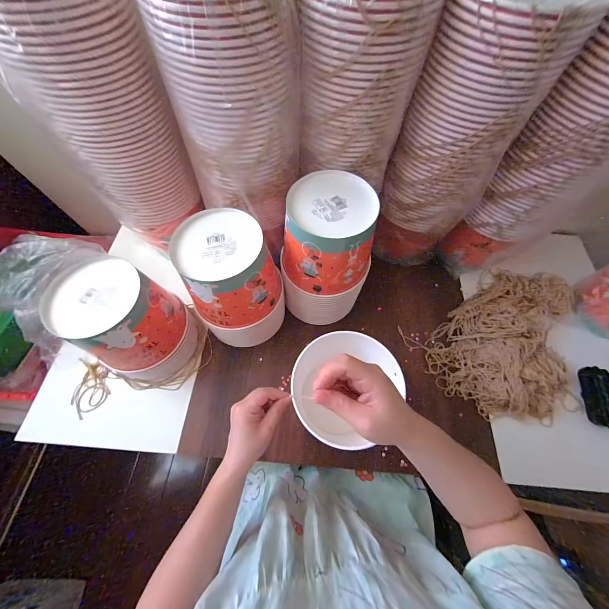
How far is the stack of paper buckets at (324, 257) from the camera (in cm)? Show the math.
Opposite edges: (336, 170), (321, 325)
Real size ≈ 28.3 cm
Apparent size = √((336 − 321)² + (325 − 170)²) = 156 px
Focal length ≈ 260 px
Depth = focal length × real size / apparent size = 260 × 28.3 / 156 = 47.2 cm
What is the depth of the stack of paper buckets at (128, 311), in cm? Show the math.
Opposite edges: (54, 276), (190, 359)
Real size ≈ 26.8 cm
Apparent size = √((190 − 54)² + (359 − 276)²) = 159 px
Depth = focal length × real size / apparent size = 260 × 26.8 / 159 = 43.8 cm
